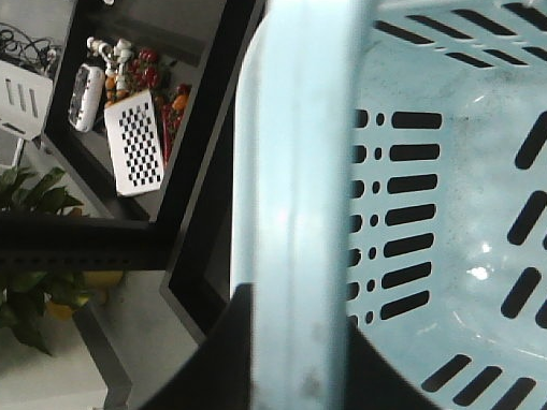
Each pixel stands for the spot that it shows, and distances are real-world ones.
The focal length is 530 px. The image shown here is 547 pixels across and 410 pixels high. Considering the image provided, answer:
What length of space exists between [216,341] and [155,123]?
1.07 metres

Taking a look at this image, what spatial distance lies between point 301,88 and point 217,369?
0.04 metres

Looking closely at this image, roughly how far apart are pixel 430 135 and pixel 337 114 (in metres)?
0.22

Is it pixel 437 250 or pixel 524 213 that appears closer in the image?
pixel 524 213

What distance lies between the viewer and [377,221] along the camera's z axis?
26.9 cm

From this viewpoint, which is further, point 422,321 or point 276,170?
point 422,321

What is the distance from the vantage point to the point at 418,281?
29.5 cm

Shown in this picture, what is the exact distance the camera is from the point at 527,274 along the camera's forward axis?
0.28 m

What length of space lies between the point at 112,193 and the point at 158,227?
30.6 centimetres

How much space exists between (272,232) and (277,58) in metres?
0.03

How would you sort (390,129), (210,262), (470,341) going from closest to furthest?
(390,129) → (470,341) → (210,262)

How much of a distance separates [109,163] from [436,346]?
3.841 ft

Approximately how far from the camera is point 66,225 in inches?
34.15

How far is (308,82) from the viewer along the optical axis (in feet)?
0.25

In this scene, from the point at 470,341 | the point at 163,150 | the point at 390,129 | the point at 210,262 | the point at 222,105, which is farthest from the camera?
the point at 163,150

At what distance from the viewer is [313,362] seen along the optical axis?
0.08 m

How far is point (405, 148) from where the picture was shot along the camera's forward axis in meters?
0.27

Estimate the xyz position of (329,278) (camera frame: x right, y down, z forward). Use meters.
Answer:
(0.008, 0.011, 0.076)

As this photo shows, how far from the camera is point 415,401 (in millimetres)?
75

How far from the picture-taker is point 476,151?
0.29 metres

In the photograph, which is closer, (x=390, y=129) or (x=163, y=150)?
(x=390, y=129)

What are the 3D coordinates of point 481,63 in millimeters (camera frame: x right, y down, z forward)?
(101, -69, 255)

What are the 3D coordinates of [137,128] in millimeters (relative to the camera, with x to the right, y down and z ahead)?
(-298, -168, 1161)
